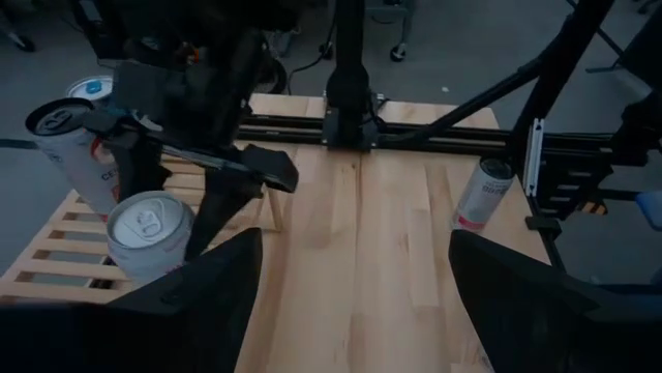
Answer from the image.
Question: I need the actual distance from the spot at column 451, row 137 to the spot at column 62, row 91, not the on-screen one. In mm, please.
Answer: 2935 mm

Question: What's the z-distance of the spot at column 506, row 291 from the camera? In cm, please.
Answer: 7.9 cm

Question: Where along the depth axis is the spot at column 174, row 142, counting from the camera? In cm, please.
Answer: 27.3 cm

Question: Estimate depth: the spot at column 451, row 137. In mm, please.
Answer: 782 mm

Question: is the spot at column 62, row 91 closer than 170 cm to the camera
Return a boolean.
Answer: False

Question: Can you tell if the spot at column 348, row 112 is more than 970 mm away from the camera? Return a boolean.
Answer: False

